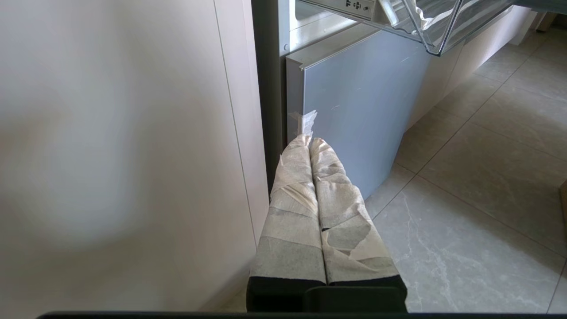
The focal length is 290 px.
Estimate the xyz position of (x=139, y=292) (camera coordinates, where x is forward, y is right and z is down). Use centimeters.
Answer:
(62.6, -30.3, 28.4)

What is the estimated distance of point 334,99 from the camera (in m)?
0.61

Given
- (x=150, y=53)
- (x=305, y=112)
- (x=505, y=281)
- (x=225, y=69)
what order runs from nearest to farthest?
1. (x=150, y=53)
2. (x=225, y=69)
3. (x=305, y=112)
4. (x=505, y=281)

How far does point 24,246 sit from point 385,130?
898mm

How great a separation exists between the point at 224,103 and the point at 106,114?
0.625ft

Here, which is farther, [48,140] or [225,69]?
[225,69]

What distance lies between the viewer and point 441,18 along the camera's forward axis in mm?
416

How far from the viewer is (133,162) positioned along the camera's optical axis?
45.1cm

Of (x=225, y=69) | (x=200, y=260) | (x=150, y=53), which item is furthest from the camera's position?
(x=200, y=260)

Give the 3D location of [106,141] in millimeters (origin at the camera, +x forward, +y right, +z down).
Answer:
(405, -242, -25)

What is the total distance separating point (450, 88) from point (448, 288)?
46.51 inches

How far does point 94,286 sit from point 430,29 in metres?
0.70

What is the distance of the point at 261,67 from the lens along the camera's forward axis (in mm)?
565

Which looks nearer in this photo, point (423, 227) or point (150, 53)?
point (150, 53)

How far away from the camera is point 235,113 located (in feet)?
1.81

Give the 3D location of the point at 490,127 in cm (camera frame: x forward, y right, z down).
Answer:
(158.8, 115.2, -18.0)

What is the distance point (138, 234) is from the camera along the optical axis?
536 mm

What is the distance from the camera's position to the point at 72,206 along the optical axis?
0.42 m

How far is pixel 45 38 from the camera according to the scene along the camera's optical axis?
0.30 metres

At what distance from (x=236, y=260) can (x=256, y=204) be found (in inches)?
8.33

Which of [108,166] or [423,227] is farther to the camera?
[423,227]

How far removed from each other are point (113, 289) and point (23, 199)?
28.4 centimetres

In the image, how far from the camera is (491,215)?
1199 millimetres
